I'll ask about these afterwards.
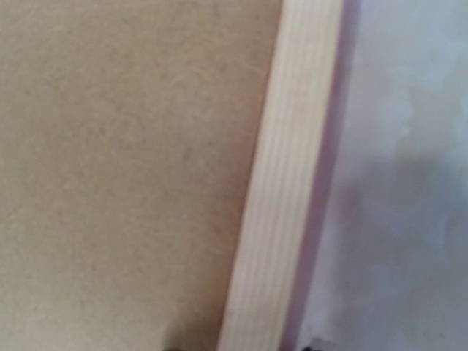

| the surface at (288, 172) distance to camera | 9.3 cm. |
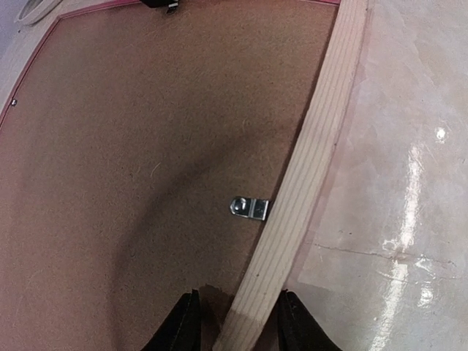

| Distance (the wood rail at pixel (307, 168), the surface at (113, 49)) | 15.9 cm. |
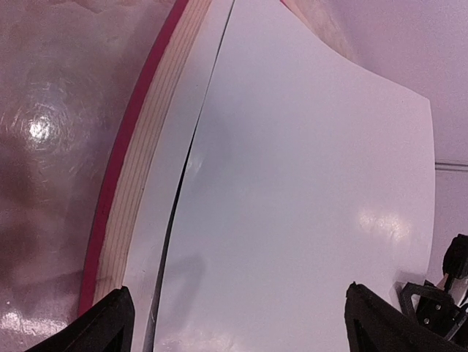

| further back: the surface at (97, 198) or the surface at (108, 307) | The surface at (97, 198). |
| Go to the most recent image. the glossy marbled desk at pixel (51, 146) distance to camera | 9.7 cm. |
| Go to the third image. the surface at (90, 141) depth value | 11.1 cm. |
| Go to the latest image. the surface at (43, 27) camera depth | 8.4 cm. |
